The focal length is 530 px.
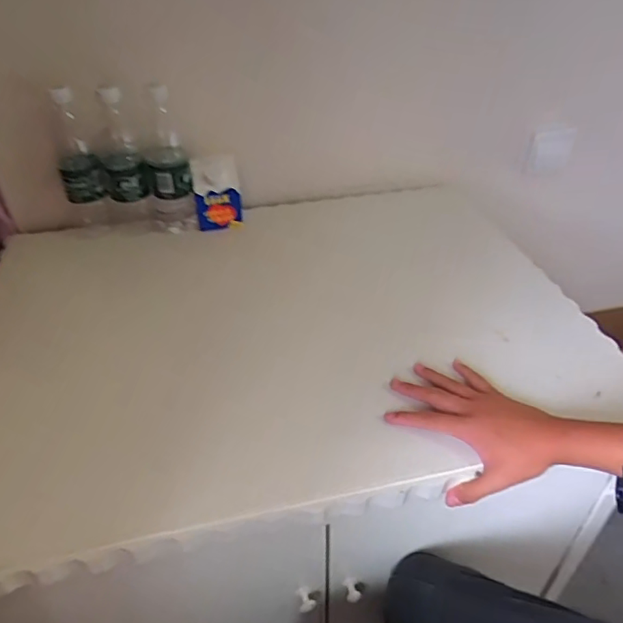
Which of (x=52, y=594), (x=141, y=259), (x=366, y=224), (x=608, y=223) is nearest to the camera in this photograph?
(x=52, y=594)

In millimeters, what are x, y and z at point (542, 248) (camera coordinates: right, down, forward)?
(506, -137, 1171)

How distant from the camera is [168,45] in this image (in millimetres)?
660

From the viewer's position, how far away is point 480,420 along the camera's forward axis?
1.727ft

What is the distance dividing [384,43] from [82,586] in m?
0.57

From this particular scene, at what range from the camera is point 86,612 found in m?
0.53

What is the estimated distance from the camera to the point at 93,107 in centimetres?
75.0

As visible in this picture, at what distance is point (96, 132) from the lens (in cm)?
77.0

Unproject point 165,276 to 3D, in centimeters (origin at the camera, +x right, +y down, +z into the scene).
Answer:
(-24.6, -5.9, 90.2)

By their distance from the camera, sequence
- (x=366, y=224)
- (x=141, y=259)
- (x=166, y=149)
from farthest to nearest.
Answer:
(x=366, y=224)
(x=141, y=259)
(x=166, y=149)

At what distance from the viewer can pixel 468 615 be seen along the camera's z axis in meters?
0.50

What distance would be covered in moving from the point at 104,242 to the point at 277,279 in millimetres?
293

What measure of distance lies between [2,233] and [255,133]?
0.43 m

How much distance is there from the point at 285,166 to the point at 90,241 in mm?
337

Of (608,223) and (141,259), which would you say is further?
(608,223)

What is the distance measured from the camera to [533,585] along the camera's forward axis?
0.77m

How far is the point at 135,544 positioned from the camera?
46.2 centimetres

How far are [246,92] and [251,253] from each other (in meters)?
0.30

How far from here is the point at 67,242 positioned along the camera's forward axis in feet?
2.81

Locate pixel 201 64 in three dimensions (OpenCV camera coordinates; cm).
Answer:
(-13.7, -30.8, 66.7)

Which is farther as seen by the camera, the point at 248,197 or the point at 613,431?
the point at 248,197

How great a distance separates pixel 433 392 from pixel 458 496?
0.11 m

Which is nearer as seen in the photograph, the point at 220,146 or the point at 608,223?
the point at 220,146
